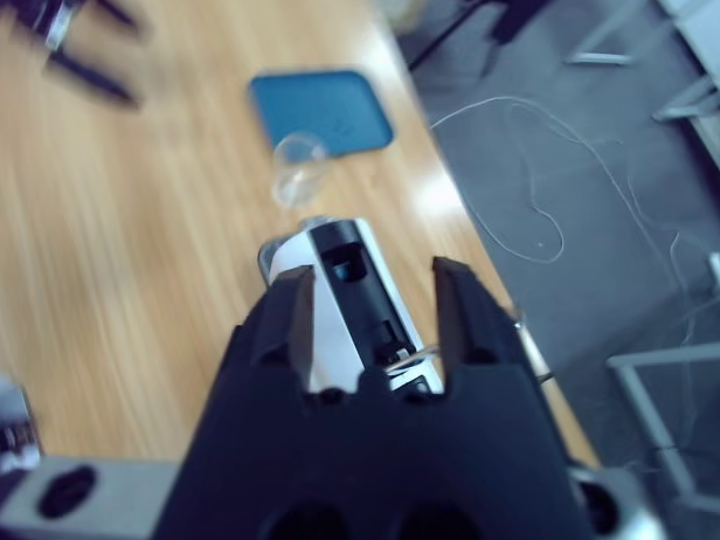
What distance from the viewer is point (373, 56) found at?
72.8 cm

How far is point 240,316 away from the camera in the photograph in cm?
47.9

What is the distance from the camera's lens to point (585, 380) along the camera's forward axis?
156.4cm

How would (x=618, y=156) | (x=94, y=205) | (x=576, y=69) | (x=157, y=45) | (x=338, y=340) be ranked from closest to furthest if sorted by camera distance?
1. (x=338, y=340)
2. (x=94, y=205)
3. (x=157, y=45)
4. (x=618, y=156)
5. (x=576, y=69)

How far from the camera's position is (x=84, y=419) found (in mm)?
389

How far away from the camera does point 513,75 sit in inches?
85.50

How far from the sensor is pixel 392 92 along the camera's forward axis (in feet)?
2.339

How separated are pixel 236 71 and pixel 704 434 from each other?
259.6 cm

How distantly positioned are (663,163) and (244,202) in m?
3.123

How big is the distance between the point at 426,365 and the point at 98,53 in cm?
65.7

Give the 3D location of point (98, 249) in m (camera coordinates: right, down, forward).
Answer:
(-0.333, -0.026, 0.453)

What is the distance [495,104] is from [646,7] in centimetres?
283.3

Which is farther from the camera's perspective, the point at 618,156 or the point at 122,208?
the point at 618,156

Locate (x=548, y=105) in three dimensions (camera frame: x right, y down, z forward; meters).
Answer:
(1.194, -1.039, 2.194)

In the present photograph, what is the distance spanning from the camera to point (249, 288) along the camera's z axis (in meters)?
0.496

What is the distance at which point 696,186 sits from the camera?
2.504 metres

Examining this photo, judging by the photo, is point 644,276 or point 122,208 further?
point 644,276

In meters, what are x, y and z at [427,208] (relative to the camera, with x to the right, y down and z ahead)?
(0.125, -0.114, 0.646)

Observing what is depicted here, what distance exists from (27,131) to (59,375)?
330mm

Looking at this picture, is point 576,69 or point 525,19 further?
point 576,69

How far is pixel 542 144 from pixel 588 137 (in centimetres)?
45.0

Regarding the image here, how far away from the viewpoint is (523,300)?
5.296 feet

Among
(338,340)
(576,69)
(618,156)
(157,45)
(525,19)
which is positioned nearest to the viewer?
(338,340)
